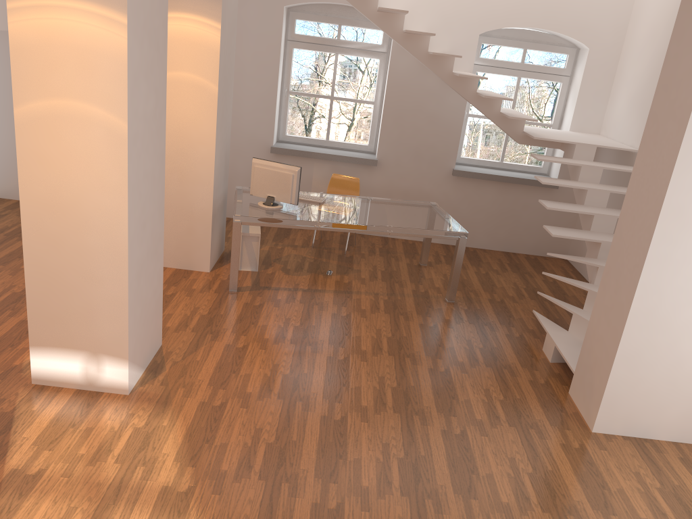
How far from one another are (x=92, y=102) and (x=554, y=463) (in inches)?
137

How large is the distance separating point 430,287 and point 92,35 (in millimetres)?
4170

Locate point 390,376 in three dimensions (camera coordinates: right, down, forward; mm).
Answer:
(335, 887, 4535)

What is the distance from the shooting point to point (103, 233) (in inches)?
139

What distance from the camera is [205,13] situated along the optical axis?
520cm

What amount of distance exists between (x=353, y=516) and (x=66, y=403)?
194cm

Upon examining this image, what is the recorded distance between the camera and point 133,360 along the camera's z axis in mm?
3931

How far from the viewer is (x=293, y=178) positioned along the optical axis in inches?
224

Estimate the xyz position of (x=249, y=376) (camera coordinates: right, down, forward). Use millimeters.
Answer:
(-691, 841, 4298)

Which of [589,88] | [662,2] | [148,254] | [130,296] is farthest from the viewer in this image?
[589,88]

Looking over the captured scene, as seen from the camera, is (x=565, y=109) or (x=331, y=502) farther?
(x=565, y=109)

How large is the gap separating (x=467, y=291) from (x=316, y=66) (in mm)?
4642

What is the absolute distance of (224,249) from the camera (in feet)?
22.0

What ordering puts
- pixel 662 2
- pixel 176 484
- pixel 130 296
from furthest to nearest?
1. pixel 662 2
2. pixel 130 296
3. pixel 176 484

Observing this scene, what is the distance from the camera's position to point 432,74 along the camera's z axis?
7152mm

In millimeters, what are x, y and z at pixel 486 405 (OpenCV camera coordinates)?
(1012, 1051, 4326)

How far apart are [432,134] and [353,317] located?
303 centimetres

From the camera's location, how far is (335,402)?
4126 millimetres

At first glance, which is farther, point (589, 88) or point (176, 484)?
point (589, 88)

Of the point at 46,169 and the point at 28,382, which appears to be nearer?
the point at 46,169

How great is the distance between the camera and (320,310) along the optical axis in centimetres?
549

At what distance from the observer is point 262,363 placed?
4.50 m

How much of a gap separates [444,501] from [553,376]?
1.93m
